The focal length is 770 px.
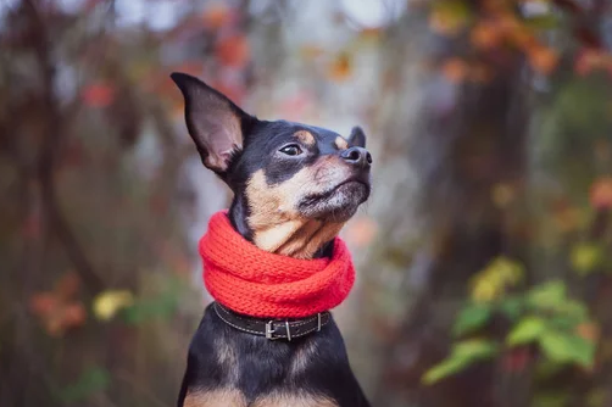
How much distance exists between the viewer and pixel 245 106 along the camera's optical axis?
6310mm

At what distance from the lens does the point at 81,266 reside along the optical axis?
487 centimetres

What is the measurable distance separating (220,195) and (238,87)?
0.90 metres

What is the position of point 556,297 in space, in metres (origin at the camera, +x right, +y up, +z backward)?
(1.21, -0.46, -3.73)

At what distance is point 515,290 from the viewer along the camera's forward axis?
5.77 metres

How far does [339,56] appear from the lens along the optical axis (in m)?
5.60

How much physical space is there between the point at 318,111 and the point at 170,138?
3.95 metres

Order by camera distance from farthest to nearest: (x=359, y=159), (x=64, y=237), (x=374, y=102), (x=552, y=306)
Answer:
(x=374, y=102) → (x=64, y=237) → (x=552, y=306) → (x=359, y=159)

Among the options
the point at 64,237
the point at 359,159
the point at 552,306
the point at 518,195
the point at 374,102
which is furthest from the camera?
the point at 374,102

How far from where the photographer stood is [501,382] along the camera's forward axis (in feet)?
17.0

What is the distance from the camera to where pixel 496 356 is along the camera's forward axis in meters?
5.12

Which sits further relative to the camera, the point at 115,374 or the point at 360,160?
the point at 115,374

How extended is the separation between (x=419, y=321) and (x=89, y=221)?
326 centimetres

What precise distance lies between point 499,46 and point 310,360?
3730mm

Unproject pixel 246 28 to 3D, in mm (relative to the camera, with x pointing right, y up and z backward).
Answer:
(-458, 1356, -5984)

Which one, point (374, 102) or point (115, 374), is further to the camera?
point (374, 102)

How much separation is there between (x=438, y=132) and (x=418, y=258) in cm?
102

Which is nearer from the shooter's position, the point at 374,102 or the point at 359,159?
the point at 359,159

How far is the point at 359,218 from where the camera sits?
7740mm

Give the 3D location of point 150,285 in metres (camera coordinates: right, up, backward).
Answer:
(-1.28, -0.68, -6.37)

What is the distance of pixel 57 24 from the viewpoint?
4.77 metres

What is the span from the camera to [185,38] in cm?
577

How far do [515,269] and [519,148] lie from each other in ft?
4.73
